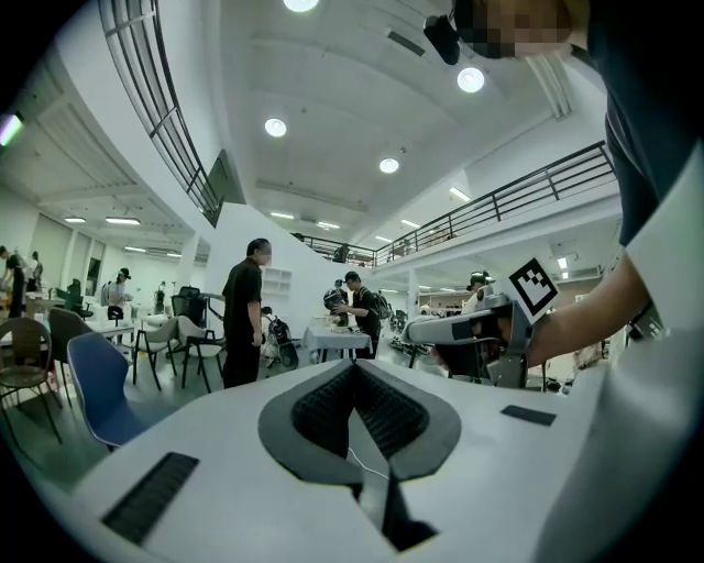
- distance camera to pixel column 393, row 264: 6928 millimeters.
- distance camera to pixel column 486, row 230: 3546 millimeters.
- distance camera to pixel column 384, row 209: 8275 millimeters.
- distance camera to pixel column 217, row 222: 4232 millimeters.
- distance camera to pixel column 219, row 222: 4259 millimeters.
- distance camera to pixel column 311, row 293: 5216 millimeters.
